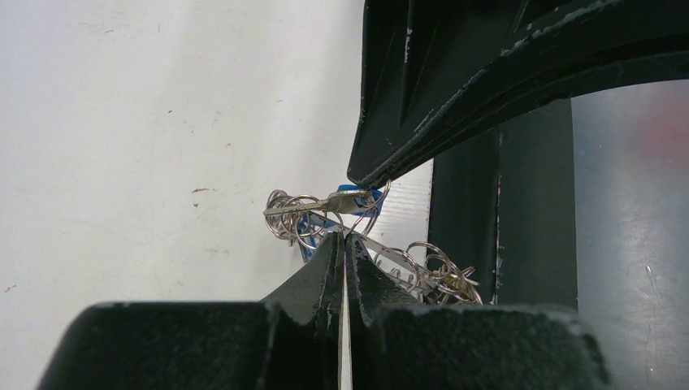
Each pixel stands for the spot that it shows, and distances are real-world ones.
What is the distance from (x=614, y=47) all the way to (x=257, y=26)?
1.360 feet

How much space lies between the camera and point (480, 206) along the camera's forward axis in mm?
327

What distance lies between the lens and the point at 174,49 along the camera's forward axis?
0.424 metres

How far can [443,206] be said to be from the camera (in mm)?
331

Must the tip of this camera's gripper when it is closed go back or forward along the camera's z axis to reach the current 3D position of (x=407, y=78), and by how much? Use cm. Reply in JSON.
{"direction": "back", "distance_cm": 2.4}

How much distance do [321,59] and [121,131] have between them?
0.791 feet

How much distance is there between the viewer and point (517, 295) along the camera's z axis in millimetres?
301

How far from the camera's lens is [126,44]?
1.424 feet

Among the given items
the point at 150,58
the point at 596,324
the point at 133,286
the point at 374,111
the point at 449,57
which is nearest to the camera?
the point at 449,57

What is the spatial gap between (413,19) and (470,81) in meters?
0.034

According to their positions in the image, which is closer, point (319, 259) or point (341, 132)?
point (319, 259)

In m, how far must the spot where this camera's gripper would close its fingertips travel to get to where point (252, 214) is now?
0.222

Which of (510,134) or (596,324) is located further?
(510,134)

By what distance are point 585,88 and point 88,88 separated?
1.670 ft

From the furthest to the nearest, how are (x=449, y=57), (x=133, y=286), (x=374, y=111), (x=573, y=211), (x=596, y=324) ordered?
(x=133, y=286), (x=573, y=211), (x=596, y=324), (x=374, y=111), (x=449, y=57)

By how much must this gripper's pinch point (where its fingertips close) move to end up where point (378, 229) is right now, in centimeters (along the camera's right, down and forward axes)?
(2.9, 1.1, 18.2)

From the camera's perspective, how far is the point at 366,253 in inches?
4.55

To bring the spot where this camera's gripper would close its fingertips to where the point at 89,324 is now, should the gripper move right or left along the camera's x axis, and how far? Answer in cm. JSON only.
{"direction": "left", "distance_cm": 2.3}

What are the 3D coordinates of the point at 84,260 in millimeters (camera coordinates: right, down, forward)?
(-270, 63, 356)

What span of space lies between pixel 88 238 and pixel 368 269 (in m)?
0.383

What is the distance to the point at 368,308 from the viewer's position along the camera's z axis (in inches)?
2.81

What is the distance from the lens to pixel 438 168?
13.49 inches

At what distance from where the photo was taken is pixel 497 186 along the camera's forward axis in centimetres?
33.2

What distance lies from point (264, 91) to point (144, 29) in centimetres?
19.4

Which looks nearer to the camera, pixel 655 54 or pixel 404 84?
pixel 655 54

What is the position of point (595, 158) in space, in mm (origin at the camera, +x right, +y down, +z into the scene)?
(233, -38, 329)

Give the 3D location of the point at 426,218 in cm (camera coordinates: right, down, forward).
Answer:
(7.2, 1.9, 32.9)
